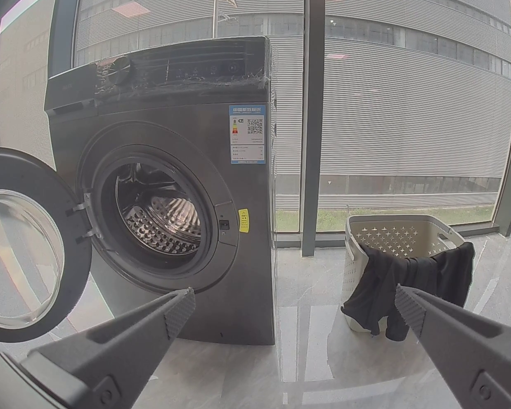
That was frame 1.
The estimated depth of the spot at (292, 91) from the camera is 35 inches.
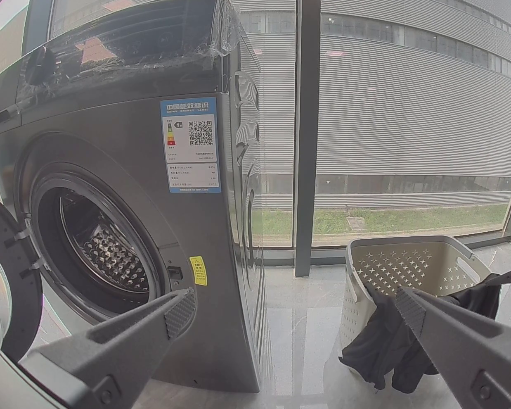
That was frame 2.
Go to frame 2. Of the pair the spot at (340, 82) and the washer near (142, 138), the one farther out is the spot at (340, 82).
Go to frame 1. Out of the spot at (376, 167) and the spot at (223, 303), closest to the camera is the spot at (223, 303).
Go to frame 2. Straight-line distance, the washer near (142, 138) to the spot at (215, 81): 4 inches.
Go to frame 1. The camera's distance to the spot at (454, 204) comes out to 41 inches.
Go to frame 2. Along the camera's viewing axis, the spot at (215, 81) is 8 inches out.
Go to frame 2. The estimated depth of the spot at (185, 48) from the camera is 8 inches.
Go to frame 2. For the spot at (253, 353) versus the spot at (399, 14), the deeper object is the spot at (399, 14).
